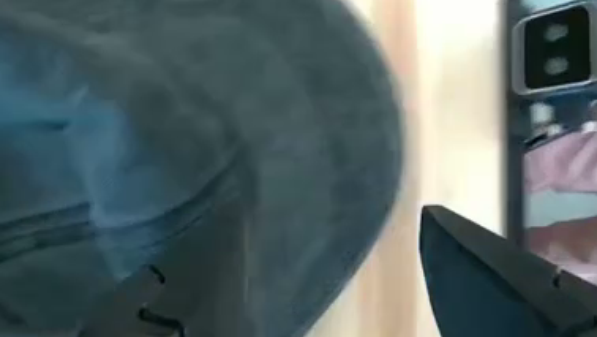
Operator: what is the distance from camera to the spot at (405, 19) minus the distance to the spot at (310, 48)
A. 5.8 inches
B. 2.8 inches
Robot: B
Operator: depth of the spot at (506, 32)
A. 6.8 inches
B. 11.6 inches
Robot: B
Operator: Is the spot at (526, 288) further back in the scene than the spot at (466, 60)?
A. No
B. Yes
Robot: A
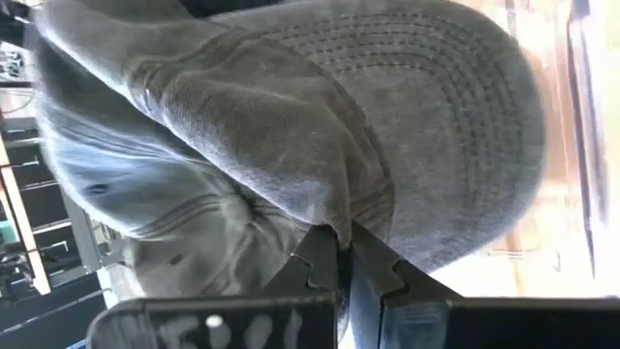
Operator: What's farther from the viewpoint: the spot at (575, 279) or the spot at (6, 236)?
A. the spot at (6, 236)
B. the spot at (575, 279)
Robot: A
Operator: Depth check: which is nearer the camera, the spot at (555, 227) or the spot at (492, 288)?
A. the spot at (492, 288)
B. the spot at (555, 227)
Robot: B
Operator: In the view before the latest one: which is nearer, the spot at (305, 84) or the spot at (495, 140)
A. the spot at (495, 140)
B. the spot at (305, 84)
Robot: B
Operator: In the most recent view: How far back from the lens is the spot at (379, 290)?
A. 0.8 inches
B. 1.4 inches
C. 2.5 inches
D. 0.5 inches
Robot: C
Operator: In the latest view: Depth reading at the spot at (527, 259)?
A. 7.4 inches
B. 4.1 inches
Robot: A
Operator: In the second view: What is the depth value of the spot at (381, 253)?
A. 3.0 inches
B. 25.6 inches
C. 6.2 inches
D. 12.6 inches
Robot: A
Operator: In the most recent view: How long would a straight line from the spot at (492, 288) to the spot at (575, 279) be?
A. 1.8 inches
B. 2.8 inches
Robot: A
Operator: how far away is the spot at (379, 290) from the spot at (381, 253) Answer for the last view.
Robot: 0.6 inches
